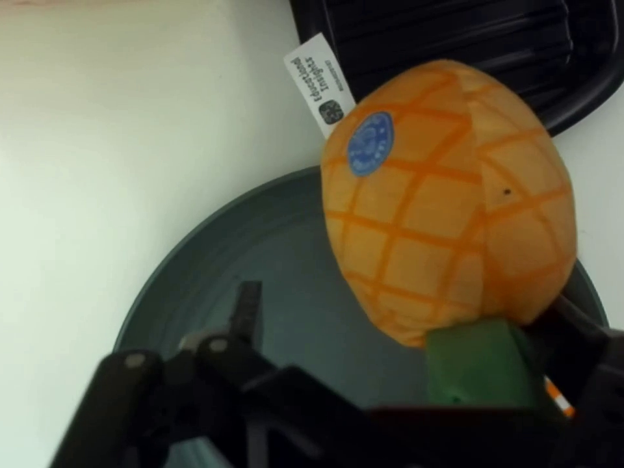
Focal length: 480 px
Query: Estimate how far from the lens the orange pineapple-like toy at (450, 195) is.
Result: 12.3 centimeters
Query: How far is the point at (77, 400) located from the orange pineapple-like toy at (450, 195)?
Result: 22.1 centimeters
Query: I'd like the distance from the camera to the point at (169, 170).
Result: 23.3 centimeters
